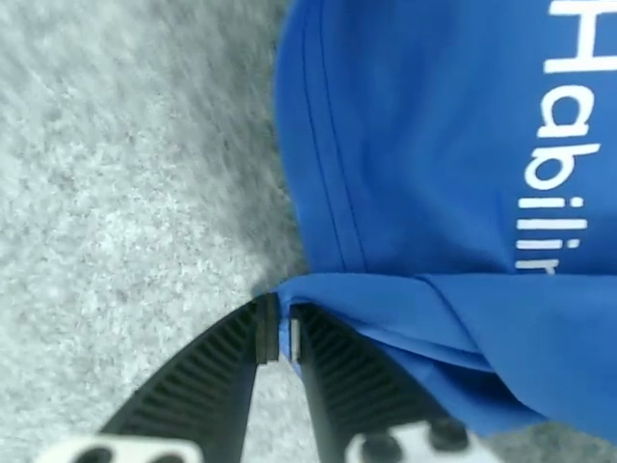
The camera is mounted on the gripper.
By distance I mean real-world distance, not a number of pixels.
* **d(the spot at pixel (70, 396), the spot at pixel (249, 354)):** 8.6 cm
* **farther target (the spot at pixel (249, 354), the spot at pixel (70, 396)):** the spot at pixel (70, 396)
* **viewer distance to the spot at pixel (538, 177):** 11.8 cm
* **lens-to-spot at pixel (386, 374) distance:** 9.6 cm
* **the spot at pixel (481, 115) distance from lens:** 11.1 cm
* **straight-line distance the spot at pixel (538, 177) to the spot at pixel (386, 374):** 6.9 cm
